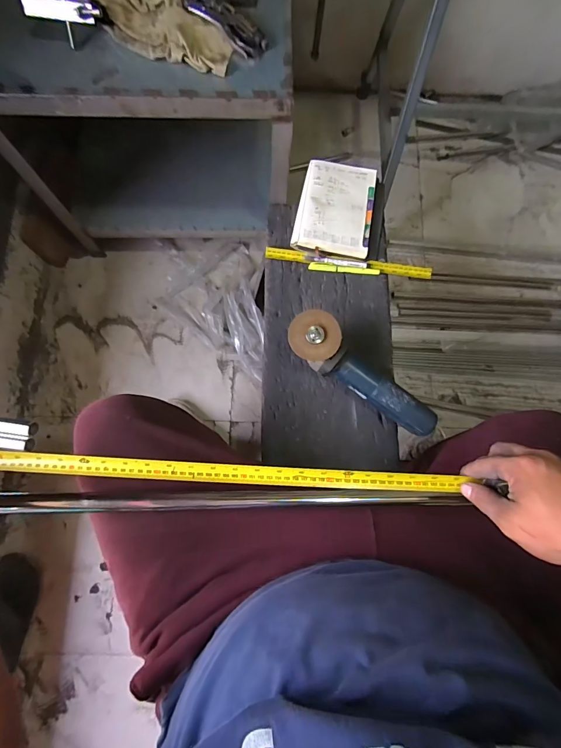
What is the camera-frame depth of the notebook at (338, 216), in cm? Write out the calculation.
Edges: (343, 164), (327, 254)
Real span across the line of sight ≈ 19.1 cm
Span in the image = √((343 − 327)² + (254 − 164)²) = 91 px
Focal length ≈ 370 px
Distance = focal length × real span / span in the image = 370 × 19.1 / 91 = 77.7 cm
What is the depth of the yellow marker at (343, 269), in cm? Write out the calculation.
Edges: (308, 266), (380, 272)
Real span across the line of sight ≈ 14.6 cm
Span in the image = √((380 − 308)² + (272 − 266)²) = 72 px
Distance = focal length × real span / span in the image = 370 × 14.6 / 72 = 75.0 cm
